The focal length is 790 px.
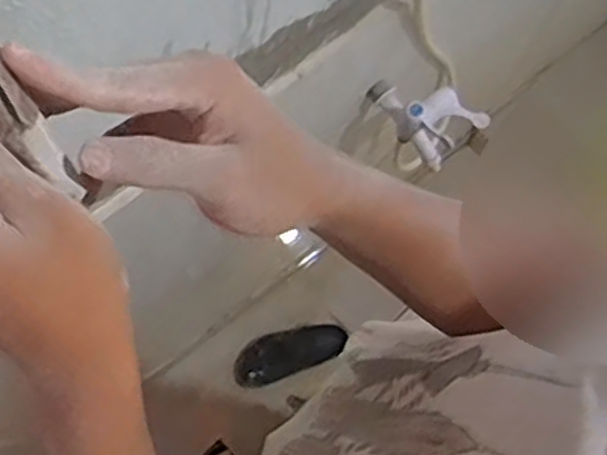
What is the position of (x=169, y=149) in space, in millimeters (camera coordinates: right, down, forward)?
(-58, -33, 337)

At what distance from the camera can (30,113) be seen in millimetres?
318

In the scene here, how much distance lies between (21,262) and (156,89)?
89 millimetres

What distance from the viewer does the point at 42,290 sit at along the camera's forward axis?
31.3 centimetres

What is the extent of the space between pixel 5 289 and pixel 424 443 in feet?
0.64

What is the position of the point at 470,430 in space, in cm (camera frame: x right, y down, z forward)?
(7.2, 8.7, 34.3)

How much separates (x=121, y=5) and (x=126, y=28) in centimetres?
2.9

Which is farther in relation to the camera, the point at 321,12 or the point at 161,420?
the point at 161,420

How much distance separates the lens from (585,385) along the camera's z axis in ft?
1.05

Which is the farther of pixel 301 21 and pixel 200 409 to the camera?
pixel 200 409

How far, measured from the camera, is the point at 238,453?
189.5 cm

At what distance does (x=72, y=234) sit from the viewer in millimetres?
324

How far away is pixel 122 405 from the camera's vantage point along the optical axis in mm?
335

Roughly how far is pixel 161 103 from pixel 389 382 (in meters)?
0.23

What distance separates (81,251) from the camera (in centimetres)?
32.6

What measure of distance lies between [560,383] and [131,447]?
182 mm

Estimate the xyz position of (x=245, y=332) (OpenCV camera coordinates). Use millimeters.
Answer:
(-142, 258, 1928)

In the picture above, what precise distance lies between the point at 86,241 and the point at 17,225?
29 millimetres

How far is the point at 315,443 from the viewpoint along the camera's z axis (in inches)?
18.20

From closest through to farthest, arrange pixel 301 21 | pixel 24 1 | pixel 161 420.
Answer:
pixel 24 1, pixel 301 21, pixel 161 420

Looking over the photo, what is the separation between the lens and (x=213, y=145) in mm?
346

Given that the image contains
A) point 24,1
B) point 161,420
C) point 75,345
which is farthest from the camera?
point 161,420

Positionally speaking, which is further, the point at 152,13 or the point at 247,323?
the point at 247,323
